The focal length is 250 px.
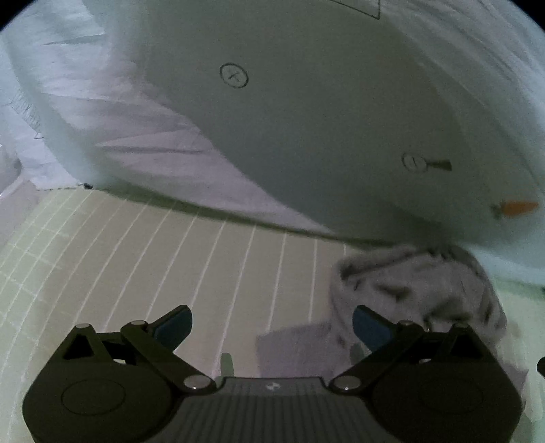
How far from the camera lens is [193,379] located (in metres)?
0.058

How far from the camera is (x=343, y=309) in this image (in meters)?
0.199

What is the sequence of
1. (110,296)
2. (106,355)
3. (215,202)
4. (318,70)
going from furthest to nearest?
(215,202) > (110,296) > (318,70) > (106,355)

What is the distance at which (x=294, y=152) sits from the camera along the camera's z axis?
9.42 inches

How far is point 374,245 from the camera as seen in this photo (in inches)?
11.80

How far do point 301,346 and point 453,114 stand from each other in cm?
23.3

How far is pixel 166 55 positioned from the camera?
195mm

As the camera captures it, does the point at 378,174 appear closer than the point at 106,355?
No

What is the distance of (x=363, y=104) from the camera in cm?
17.3

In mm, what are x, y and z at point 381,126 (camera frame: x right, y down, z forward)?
(91, -97, 182)

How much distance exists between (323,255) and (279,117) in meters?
0.157

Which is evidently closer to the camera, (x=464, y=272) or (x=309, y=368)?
(x=309, y=368)

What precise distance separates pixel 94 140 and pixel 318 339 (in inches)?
14.97

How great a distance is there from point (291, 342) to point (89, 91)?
15.31 inches

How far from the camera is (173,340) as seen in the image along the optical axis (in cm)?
10.1

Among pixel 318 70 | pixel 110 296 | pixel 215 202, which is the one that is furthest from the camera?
pixel 215 202

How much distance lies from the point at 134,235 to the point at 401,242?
321 mm

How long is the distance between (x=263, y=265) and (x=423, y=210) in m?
0.184

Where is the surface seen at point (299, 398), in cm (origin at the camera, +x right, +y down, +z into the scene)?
(0.6, 3.8, 5.2)

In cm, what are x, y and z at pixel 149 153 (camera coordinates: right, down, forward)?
(-15.6, -11.1, 27.4)

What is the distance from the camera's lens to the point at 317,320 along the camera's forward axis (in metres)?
0.228

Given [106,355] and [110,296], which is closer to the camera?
[106,355]

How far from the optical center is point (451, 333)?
0.074 metres
